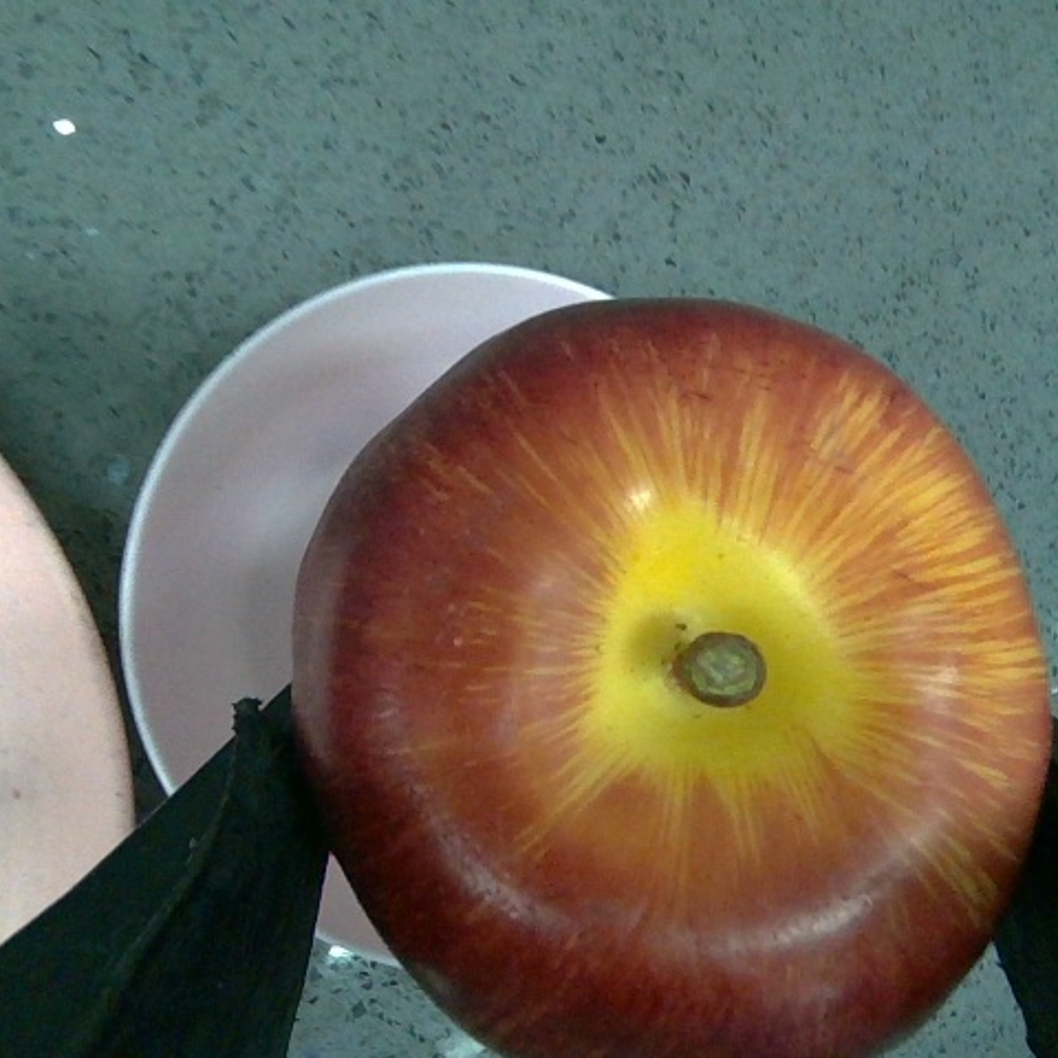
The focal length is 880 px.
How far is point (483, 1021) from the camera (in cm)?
7.3
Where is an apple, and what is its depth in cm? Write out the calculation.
Position in the image: (673, 721)
Opposite edges: (296, 678), (1045, 678)
Size in the image = 1045 - 296 = 749 px
Real size ≈ 6.7 cm
Distance from the camera = focal length · real size / size in the image = 880 · 6.7 / 749 = 7.9 cm
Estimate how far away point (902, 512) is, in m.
0.077
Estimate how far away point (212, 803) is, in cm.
7.6
